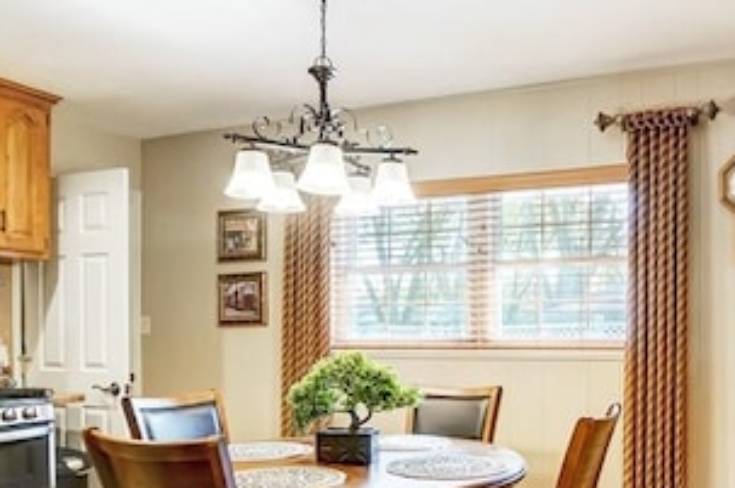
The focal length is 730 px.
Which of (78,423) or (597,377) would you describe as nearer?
(597,377)

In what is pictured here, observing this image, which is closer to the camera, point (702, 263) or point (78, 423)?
point (702, 263)

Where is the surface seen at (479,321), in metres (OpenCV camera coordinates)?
(0.60, 0.41, 3.78)

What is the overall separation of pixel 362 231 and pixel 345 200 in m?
1.69

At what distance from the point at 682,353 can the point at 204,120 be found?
3.08 meters

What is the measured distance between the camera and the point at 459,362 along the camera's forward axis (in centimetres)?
378

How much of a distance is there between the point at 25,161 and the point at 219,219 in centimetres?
105

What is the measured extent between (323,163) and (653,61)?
1.84 meters

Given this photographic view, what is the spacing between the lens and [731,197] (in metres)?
3.11

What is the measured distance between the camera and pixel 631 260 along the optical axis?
3271 mm

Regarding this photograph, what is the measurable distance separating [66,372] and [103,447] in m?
2.53

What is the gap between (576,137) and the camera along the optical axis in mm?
3565

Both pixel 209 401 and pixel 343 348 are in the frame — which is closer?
pixel 209 401

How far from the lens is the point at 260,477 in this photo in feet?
7.47

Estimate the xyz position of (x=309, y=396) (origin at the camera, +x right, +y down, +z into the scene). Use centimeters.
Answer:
(-18, 50, 242)

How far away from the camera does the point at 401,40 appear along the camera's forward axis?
320 centimetres

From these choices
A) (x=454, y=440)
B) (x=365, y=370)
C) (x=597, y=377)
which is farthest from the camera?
(x=597, y=377)

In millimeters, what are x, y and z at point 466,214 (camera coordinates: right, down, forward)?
(548, -152, 3882)

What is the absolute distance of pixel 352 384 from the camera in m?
2.39

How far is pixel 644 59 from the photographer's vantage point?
3.23 m

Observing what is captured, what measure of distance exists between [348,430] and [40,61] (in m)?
2.36

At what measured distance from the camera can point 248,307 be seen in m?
4.56

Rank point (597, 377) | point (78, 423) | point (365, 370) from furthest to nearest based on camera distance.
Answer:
point (78, 423)
point (597, 377)
point (365, 370)
